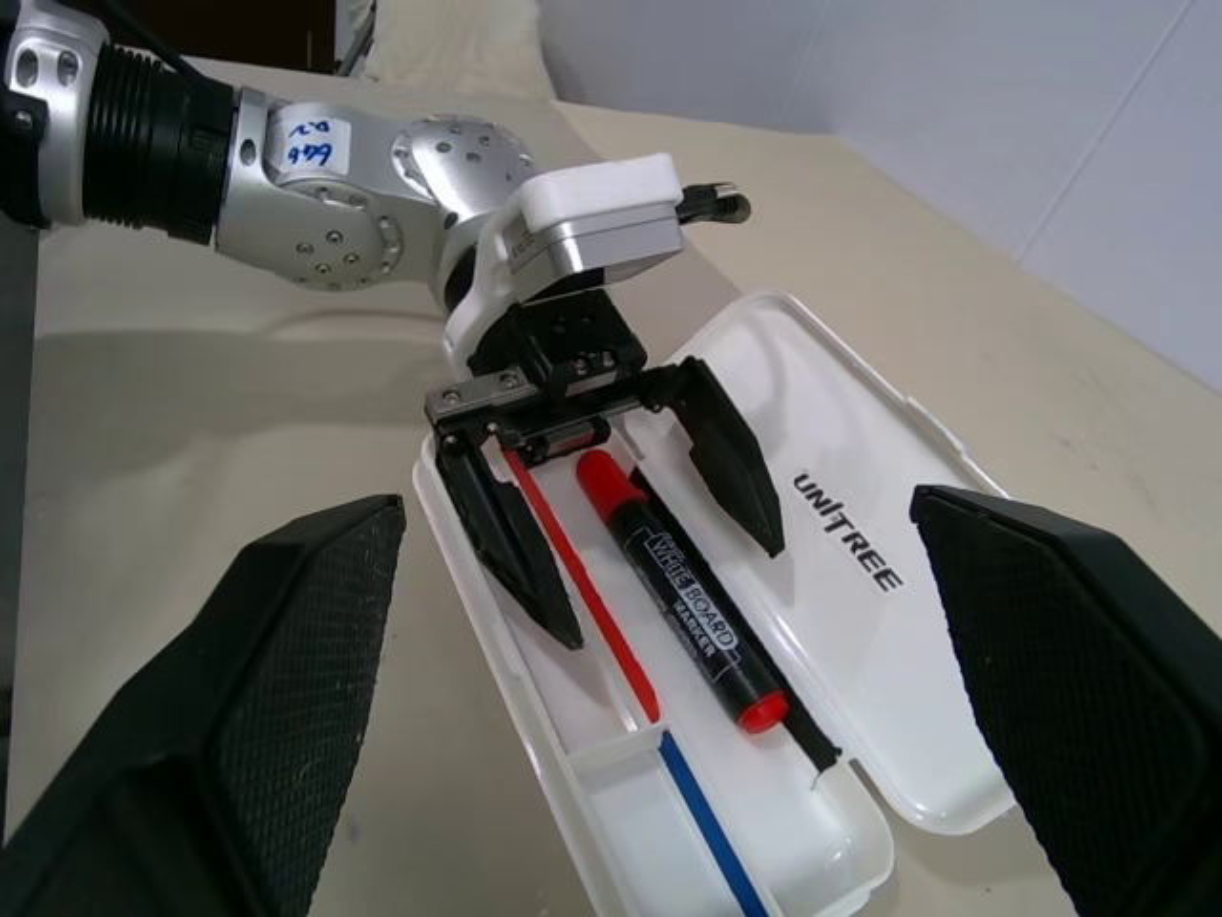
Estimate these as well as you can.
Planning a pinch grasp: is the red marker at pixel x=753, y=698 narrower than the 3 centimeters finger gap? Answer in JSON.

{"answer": true}

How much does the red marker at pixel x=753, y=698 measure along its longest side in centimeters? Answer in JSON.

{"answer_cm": 11.7}

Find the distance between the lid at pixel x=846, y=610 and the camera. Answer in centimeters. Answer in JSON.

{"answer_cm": 26.6}

